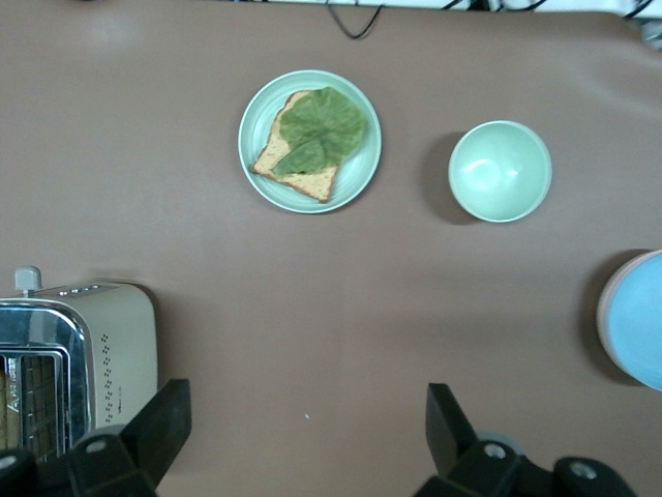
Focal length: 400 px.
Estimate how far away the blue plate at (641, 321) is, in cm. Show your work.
True size ≈ 16.2 cm
Edges: (628, 261), (628, 375)
Size in pixels = 375 - 261 = 114 px
Distance = focal length * true size / size in pixels = 400 * 16.2 / 114 = 56.8 cm
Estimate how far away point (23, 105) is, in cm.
58.2
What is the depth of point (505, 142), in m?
0.559
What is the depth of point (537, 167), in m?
0.548
